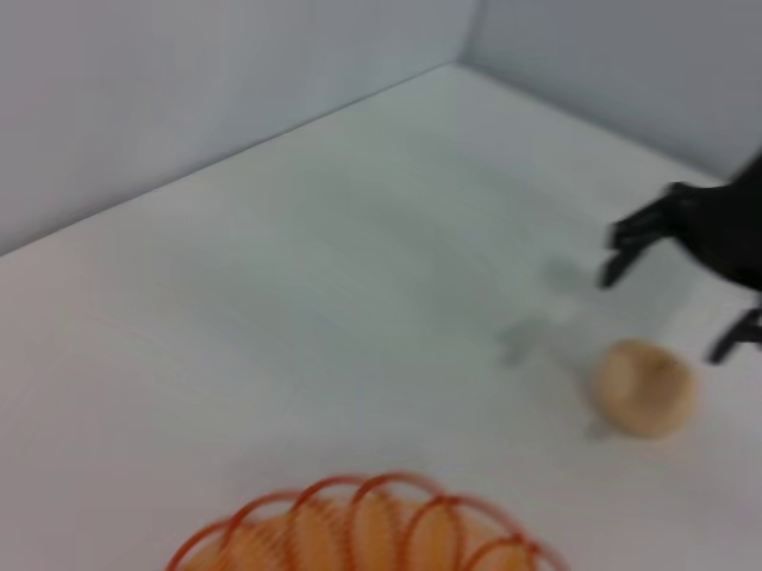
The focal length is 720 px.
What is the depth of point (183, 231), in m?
0.498
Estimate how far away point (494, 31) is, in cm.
90.1
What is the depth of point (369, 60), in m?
0.714
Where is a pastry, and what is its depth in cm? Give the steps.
Pixel: (644, 386)
Opposite edges: (592, 377), (694, 402)
Size in pixels = √((694 - 592)² + (402 - 377)²) = 105 px
Actual size ≈ 6.7 cm
Distance = focal length × actual size / size in pixels = 720 × 6.7 / 105 = 45.9 cm
